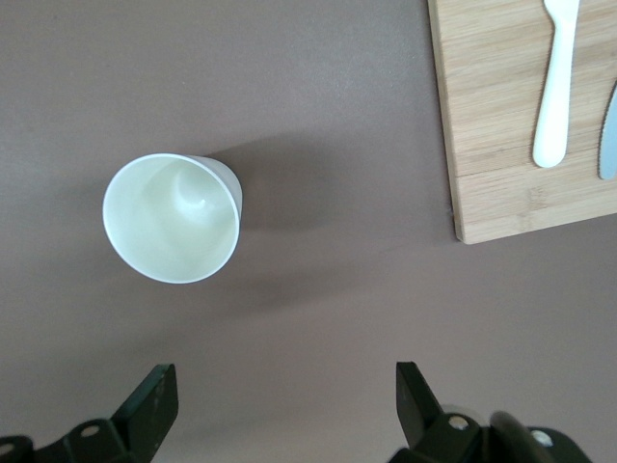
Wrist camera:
To aim directly at the wooden cutting board at (492, 43), the end effector must shift, in its own camera frame, up.
To aim directly at the cup at (172, 206), the end effector must shift, in its own camera frame, up.
The remaining forward travel before the fingers are even with the cup at (172, 206) is 12.7 centimeters.
The fingertips would draw even with the wooden cutting board at (492, 43) after a forward move of 10.3 centimeters.
